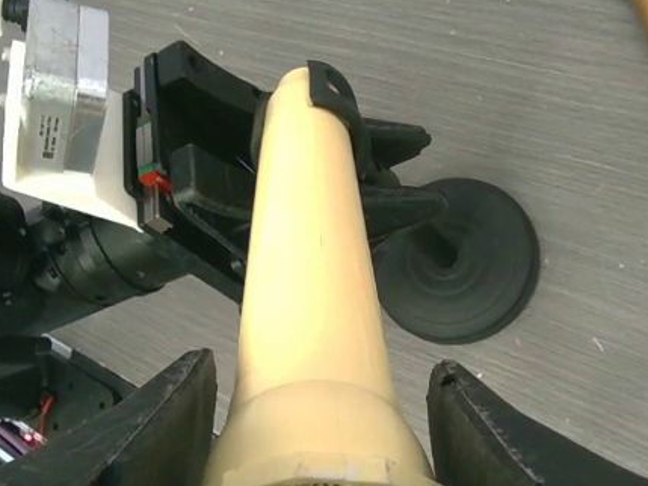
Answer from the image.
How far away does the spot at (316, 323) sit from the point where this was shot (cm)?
The spot at (316, 323) sits about 14.0 centimeters away.
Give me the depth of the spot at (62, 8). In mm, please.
206 millimeters from the camera.
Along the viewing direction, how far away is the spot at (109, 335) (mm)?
That's 564 millimeters.
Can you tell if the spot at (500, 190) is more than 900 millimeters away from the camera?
No.
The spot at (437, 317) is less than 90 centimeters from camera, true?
Yes.
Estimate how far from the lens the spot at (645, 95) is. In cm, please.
It's roughly 40.9 centimeters from the lens.
